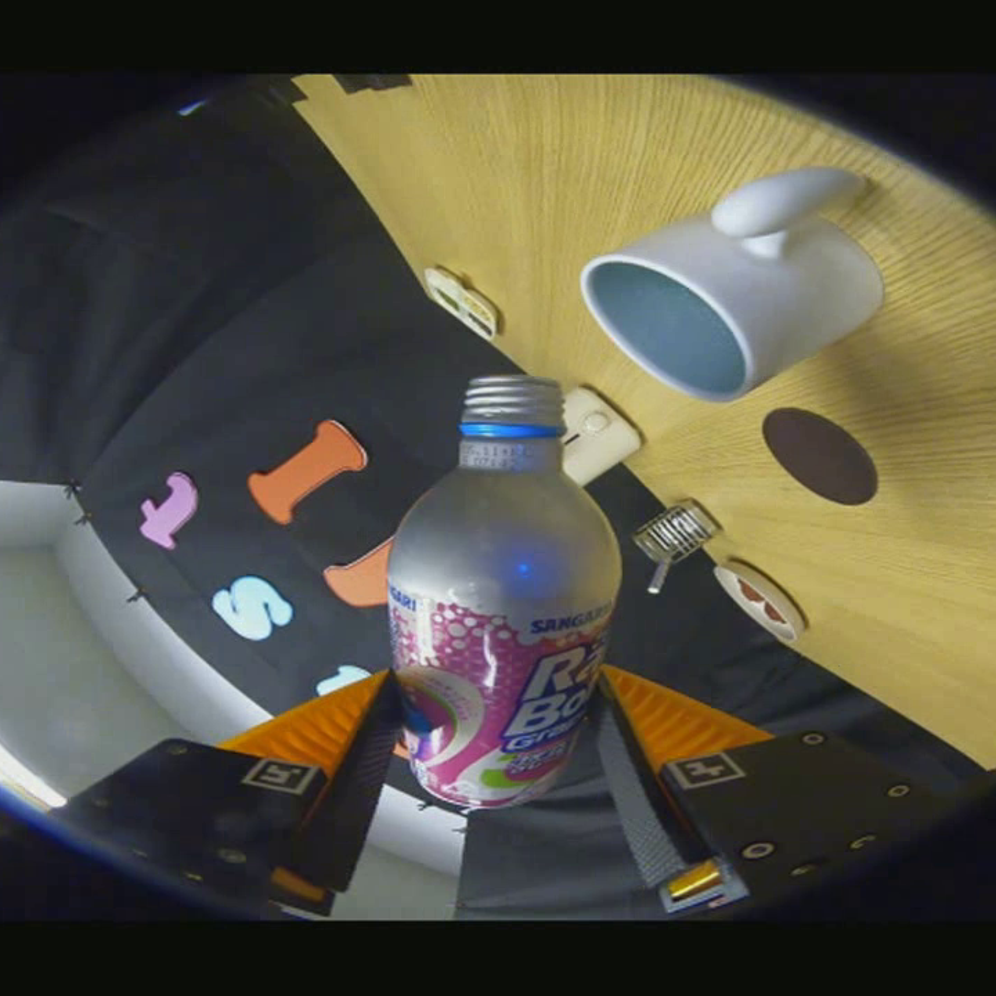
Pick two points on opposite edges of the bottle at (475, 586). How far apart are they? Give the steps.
True size: about 5.7 cm
Opposite edges: (388, 567), (610, 616)
Size in pixels = sqrt((610 - 388)^2 + (616 - 567)^2) = 227 px
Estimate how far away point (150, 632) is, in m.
1.240
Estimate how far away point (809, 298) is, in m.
0.069
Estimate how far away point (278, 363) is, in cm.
83.5
